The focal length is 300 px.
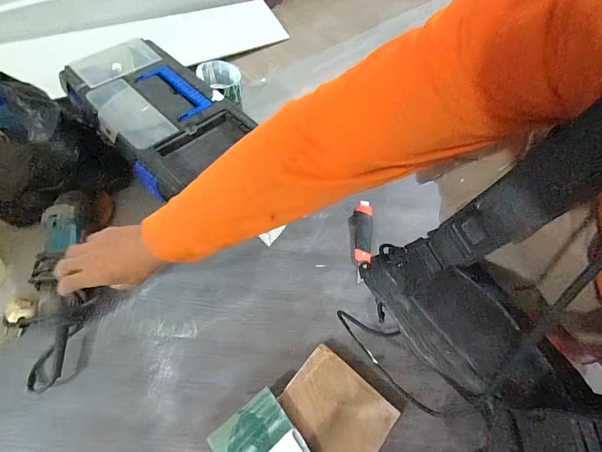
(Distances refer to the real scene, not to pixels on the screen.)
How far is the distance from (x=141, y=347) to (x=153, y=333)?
0.027 metres

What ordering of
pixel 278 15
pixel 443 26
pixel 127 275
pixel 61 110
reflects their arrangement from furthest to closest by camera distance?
pixel 278 15 > pixel 61 110 > pixel 127 275 > pixel 443 26

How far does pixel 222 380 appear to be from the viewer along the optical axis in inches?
18.53

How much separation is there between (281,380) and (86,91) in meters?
0.602

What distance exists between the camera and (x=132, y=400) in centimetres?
44.3

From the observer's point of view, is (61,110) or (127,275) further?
(61,110)

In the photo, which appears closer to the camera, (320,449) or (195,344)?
(320,449)

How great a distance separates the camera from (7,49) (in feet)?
2.139

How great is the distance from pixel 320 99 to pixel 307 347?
405 millimetres

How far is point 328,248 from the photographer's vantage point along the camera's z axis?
610 mm

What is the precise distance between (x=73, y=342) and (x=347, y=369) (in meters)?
0.437

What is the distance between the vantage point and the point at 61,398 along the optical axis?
43.4cm

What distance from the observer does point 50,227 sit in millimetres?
499

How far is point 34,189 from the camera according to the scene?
49.5cm

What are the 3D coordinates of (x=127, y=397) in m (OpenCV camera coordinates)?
(-0.257, 0.253, 0.444)

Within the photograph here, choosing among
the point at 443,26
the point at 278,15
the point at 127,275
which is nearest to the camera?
the point at 443,26

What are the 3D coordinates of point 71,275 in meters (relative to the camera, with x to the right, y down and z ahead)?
(-0.306, 0.067, 0.396)

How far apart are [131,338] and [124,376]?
5.7cm

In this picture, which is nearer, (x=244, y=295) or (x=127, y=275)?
(x=127, y=275)

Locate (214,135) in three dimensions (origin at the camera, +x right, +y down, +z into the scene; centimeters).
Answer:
(-14.9, -15.5, 51.4)

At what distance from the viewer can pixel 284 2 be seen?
1.071 m

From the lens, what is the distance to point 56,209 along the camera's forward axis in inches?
20.32

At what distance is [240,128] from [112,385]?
45.0cm
